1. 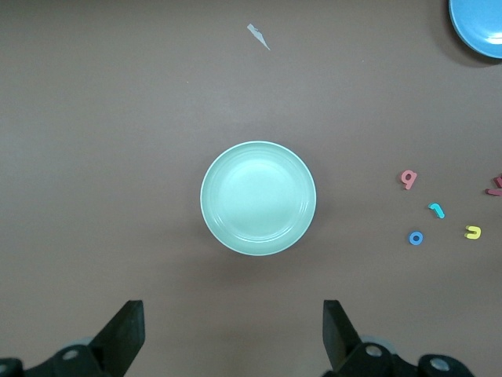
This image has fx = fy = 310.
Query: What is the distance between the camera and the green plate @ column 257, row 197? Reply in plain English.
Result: The range from the camera to the green plate @ column 257, row 197 is 54.0 centimeters.
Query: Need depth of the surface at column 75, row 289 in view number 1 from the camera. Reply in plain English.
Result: From where the picture was taken, the surface at column 75, row 289 in view number 1 is about 56.4 centimeters away.
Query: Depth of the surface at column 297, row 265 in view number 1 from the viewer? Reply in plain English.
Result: The distance from the camera to the surface at column 297, row 265 in view number 1 comes out to 56.2 centimeters.
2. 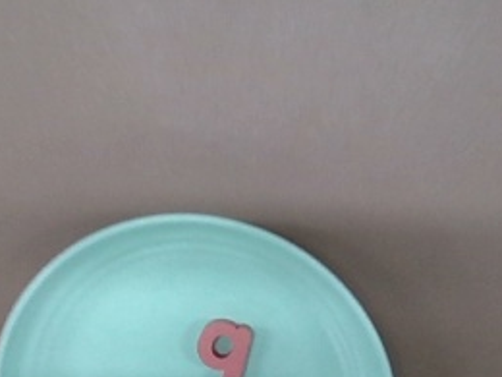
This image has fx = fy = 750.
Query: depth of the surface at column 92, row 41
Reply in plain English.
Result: The surface at column 92, row 41 is at a depth of 36.2 centimeters.
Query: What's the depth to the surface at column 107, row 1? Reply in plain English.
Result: The z-distance from the camera to the surface at column 107, row 1 is 36.0 centimeters.
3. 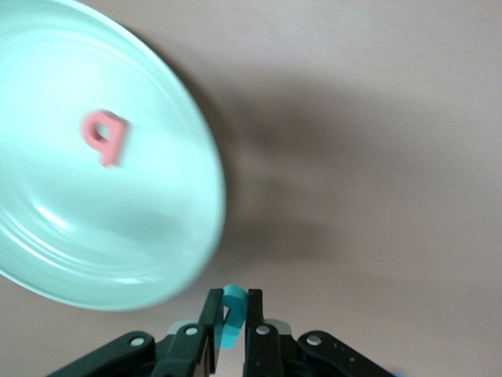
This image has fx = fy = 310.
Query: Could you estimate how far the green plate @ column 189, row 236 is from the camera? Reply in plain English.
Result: Measured from the camera, the green plate @ column 189, row 236 is 19.9 centimeters away.
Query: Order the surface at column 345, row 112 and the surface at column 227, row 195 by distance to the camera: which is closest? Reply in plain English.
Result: Of the surface at column 227, row 195 and the surface at column 345, row 112, the one nearer the lens is the surface at column 345, row 112.
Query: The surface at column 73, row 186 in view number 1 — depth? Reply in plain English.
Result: The depth of the surface at column 73, row 186 in view number 1 is 54.0 centimeters.
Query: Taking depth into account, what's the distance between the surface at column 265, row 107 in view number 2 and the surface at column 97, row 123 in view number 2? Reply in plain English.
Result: The segment joining the surface at column 265, row 107 in view number 2 and the surface at column 97, row 123 in view number 2 has a length of 8.1 centimeters.
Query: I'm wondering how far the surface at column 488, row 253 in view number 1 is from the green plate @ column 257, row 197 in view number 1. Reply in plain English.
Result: The green plate @ column 257, row 197 in view number 1 and the surface at column 488, row 253 in view number 1 sit about 44.3 centimeters from each other.
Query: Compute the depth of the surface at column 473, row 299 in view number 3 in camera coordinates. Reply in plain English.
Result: The surface at column 473, row 299 in view number 3 appears at a camera distance of 21.8 centimeters.
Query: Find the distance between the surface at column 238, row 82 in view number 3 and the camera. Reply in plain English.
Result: The range from the camera to the surface at column 238, row 82 in view number 3 is 17.4 centimeters.
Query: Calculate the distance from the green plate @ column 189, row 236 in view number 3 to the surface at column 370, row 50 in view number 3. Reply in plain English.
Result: The green plate @ column 189, row 236 in view number 3 and the surface at column 370, row 50 in view number 3 sit about 15.2 centimeters from each other.
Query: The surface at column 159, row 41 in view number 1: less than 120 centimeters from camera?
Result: Yes.
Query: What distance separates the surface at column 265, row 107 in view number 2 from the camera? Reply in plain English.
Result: From where the picture was taken, the surface at column 265, row 107 in view number 2 is about 36.2 centimeters away.
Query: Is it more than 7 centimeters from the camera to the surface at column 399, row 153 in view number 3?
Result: Yes.
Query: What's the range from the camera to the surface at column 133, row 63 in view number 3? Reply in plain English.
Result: The estimated depth of the surface at column 133, row 63 in view number 3 from the camera is 16.3 centimeters.
